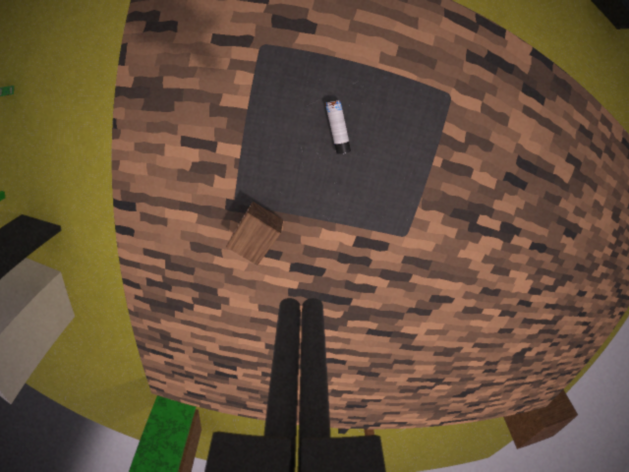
In this picture, how far from the camera is the surface at [270, 274] in cm? Roughly is fine. Digits only.
44
In this picture, how far from the camera is the block at [256, 233] in cm? Roughly is fine. Digits only.
36
In this picture, how far from the camera is the battery at [338, 127] in cm? Roughly is fine. Digits only.
32
In this picture, how far from the camera is the surface at [60, 307] in cm? Roughly is fine. Digits only.
156
